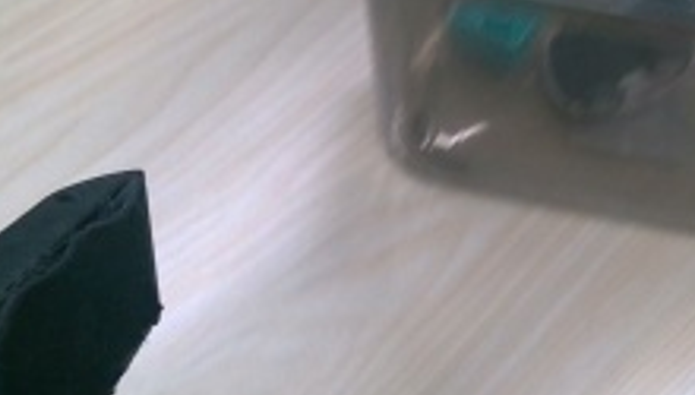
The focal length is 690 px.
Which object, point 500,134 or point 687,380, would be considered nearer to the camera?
point 687,380

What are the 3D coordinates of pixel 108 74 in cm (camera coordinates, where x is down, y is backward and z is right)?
(-5.4, -30.2, -10.2)

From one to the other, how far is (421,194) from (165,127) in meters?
0.109

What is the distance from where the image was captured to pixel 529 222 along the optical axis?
263 mm

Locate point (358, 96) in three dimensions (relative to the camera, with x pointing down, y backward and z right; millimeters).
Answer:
(-43, -293, 5)

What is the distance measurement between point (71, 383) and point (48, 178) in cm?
22.1

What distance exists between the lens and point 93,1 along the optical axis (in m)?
0.322

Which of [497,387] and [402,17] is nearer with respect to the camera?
[402,17]

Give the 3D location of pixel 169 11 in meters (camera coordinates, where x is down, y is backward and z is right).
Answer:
(-0.086, -0.319, -0.081)

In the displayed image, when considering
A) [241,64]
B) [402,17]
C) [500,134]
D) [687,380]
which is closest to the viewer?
[402,17]

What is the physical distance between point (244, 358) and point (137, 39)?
0.155 m

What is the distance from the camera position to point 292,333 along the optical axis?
245 millimetres

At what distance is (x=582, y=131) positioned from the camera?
238 mm

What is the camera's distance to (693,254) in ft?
0.836

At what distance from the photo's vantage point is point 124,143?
0.285m

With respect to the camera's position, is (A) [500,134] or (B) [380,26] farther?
(A) [500,134]

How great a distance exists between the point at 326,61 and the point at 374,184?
0.216ft

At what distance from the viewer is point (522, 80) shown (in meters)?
0.222

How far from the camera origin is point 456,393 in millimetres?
234

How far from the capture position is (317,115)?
28.9 centimetres

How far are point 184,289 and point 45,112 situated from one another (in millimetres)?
103

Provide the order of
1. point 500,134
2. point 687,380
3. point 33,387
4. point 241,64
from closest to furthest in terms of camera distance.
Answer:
1. point 33,387
2. point 687,380
3. point 500,134
4. point 241,64

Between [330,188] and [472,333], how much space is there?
0.078 m
